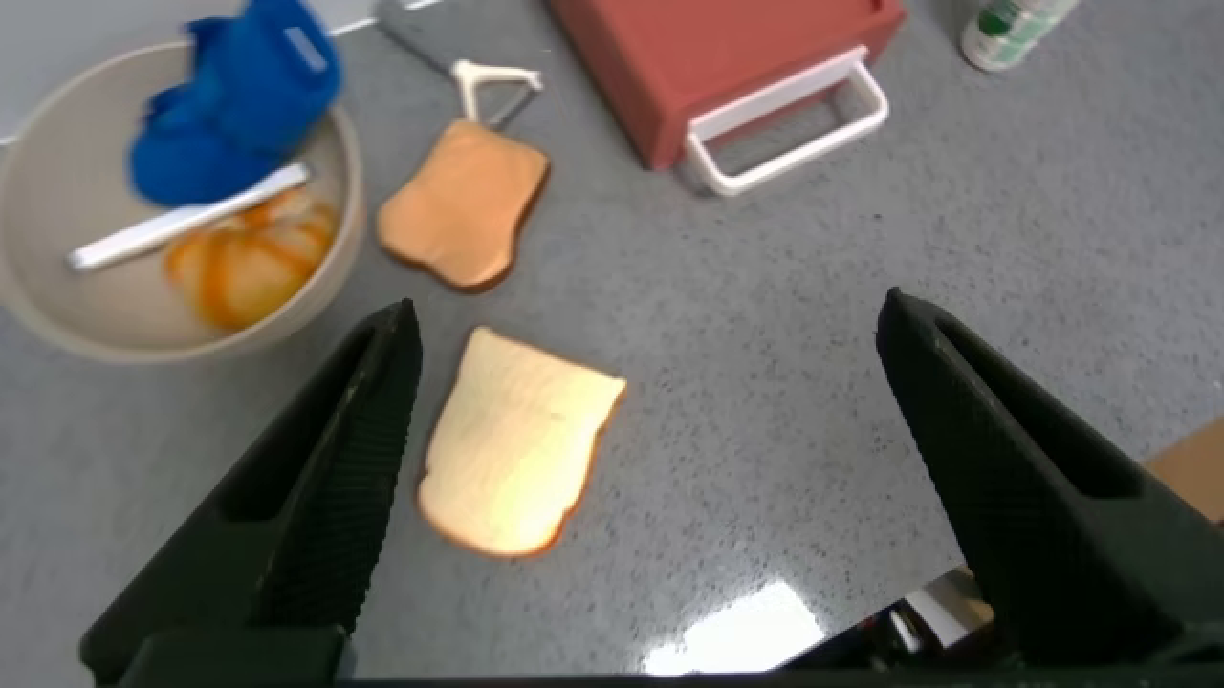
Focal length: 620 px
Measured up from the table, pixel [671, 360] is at 0.00 metres.
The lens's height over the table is 0.42 metres.
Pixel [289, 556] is 0.34 metres above the table.
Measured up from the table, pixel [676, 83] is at 0.08 metres.
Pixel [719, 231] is 0.00 metres above the table.
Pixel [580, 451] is 0.02 metres above the table.
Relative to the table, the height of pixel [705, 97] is 0.08 metres.
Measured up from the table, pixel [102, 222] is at 0.05 metres.
